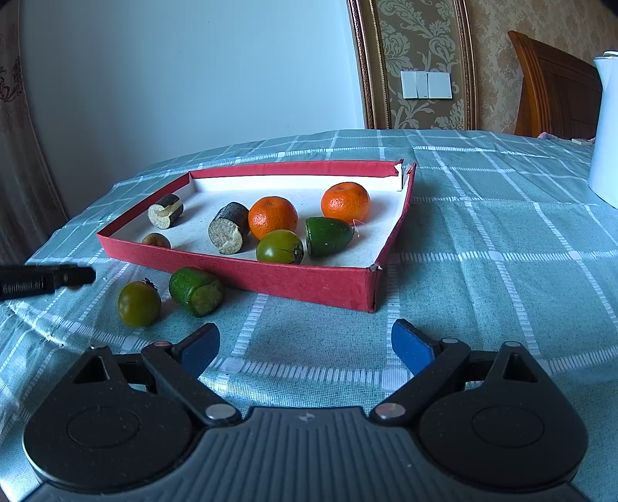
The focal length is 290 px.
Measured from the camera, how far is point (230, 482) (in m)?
0.036

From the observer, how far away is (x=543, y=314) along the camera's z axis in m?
0.143

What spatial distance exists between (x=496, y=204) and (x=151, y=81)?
39.64 inches

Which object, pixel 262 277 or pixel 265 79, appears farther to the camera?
pixel 265 79

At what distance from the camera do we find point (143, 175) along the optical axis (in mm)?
650

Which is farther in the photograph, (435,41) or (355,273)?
(435,41)

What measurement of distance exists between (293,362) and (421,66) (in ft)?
2.995

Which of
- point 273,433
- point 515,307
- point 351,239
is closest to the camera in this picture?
point 273,433

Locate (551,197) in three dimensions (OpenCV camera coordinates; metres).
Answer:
(0.309, -0.075, 0.261)

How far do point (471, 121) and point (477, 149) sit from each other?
0.527 meters

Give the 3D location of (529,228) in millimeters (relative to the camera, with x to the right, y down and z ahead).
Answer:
(219, -28, 222)

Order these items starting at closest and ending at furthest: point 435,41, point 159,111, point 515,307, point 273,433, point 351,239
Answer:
point 273,433 < point 515,307 < point 351,239 < point 435,41 < point 159,111

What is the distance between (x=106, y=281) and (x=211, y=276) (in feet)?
0.546

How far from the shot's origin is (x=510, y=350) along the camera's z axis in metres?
0.073

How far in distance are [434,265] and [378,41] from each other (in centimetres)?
78.0

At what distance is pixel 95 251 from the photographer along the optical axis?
0.328 m

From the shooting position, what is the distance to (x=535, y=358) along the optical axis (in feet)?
0.397

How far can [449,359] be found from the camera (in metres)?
0.076

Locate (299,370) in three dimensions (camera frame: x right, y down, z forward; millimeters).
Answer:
(-4, 62, 150)

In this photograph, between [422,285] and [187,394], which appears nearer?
[187,394]

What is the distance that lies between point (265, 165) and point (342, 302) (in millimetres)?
247

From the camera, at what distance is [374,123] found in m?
0.788

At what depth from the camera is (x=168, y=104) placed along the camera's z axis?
30.78 inches
